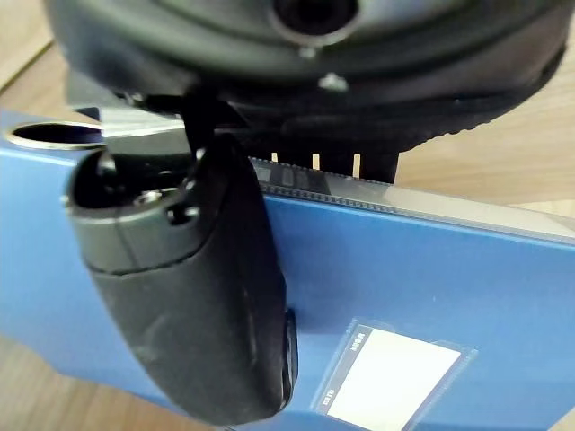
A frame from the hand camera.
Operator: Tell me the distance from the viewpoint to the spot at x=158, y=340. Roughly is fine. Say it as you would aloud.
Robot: Fifty-five millimetres
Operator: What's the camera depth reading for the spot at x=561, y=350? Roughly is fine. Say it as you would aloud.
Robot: One hundred millimetres
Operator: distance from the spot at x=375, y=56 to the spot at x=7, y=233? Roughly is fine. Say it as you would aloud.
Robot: One hundred twenty-six millimetres
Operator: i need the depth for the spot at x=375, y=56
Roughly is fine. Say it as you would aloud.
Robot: Forty-three millimetres
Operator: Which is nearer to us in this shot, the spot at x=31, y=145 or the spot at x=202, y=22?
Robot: The spot at x=202, y=22
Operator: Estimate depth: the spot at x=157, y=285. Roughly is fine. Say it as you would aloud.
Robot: Forty-nine millimetres
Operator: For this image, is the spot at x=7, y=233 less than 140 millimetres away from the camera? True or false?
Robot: True
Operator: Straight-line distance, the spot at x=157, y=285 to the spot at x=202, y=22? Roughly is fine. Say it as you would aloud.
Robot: Forty-three millimetres
